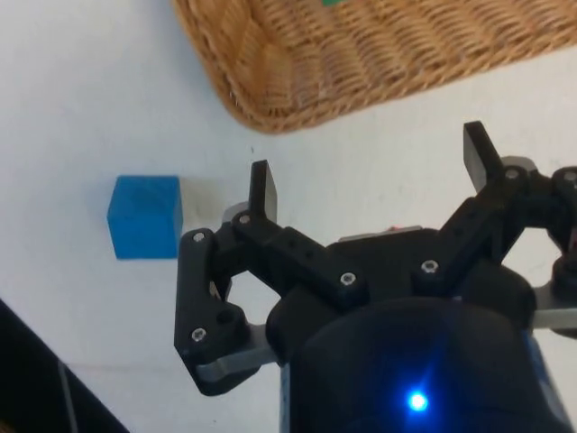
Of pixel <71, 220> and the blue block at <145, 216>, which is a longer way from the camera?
Pixel <71, 220>.
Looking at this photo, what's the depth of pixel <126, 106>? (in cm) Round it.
40 cm.
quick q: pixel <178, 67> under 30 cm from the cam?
Nope.
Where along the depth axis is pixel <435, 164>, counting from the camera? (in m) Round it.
0.45 m.
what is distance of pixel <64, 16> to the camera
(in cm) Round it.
35 cm.
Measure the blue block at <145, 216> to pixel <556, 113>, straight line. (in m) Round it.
0.32 m.
